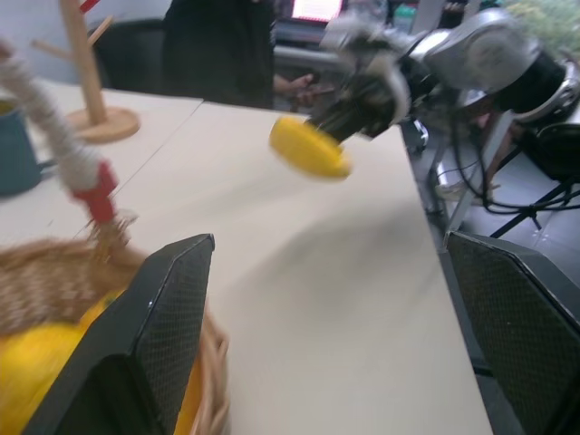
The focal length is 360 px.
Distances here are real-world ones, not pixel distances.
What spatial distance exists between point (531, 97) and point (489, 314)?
34.2 centimetres

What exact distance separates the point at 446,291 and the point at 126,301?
351 millimetres

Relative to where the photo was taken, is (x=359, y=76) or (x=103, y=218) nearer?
(x=103, y=218)

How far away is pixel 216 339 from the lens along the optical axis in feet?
0.624

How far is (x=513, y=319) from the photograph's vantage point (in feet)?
0.236

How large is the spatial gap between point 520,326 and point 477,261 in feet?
0.067

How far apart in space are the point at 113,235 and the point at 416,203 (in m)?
0.386

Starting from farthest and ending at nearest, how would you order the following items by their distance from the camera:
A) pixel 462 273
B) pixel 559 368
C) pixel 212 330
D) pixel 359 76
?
pixel 359 76 > pixel 212 330 > pixel 462 273 > pixel 559 368

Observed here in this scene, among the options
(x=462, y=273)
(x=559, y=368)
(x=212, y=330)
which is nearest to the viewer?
(x=559, y=368)

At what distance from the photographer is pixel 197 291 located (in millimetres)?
85

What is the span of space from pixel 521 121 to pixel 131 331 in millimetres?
412

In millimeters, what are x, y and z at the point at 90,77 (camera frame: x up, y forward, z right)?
(229, 574, -322)

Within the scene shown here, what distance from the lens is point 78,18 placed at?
52.8 cm

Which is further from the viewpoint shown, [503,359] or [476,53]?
[476,53]

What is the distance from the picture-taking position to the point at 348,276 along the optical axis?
0.362m

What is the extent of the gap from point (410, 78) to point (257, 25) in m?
0.737

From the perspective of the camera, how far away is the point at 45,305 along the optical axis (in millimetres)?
249

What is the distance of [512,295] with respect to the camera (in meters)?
0.073

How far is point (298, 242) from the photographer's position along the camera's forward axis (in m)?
0.395

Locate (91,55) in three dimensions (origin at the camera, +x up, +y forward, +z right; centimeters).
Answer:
(26.0, 56.4, -31.5)

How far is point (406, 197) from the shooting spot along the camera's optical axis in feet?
1.623

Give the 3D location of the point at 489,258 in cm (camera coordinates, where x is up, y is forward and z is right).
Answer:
(-0.9, 8.1, 4.6)

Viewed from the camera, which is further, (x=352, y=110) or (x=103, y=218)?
(x=352, y=110)
